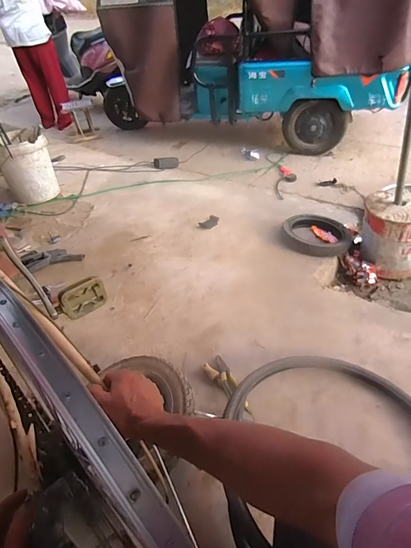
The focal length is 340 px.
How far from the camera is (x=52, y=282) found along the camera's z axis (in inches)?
58.54

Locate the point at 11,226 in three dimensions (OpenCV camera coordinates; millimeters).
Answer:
(-1100, -272, 1935)

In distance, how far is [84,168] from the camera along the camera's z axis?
2.59m

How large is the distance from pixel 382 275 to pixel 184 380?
122.6 centimetres

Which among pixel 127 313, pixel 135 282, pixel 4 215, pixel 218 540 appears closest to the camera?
pixel 218 540

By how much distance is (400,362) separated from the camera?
1083 millimetres

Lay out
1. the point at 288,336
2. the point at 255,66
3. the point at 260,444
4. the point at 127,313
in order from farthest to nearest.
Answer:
1. the point at 255,66
2. the point at 127,313
3. the point at 288,336
4. the point at 260,444

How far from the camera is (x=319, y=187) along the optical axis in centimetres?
238.5

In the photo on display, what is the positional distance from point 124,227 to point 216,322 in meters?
0.88

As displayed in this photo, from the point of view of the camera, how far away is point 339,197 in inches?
89.56

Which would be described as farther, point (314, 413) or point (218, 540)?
point (314, 413)

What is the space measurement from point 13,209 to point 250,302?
5.409 ft

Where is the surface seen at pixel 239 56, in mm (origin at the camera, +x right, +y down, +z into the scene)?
(243, -1566, 2453)

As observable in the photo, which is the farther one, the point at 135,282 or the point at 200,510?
the point at 135,282

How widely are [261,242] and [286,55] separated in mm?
1607

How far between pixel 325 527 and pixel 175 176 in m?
2.53

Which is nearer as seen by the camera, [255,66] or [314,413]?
[314,413]

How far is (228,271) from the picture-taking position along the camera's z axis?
4.876 feet

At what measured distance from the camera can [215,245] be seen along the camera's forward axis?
170.3 centimetres

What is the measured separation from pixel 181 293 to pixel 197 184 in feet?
3.79

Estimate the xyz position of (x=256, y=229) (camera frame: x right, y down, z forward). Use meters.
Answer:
(0.264, -0.230, 1.751)

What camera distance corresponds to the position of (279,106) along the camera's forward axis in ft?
8.33

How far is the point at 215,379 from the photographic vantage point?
106.4 centimetres
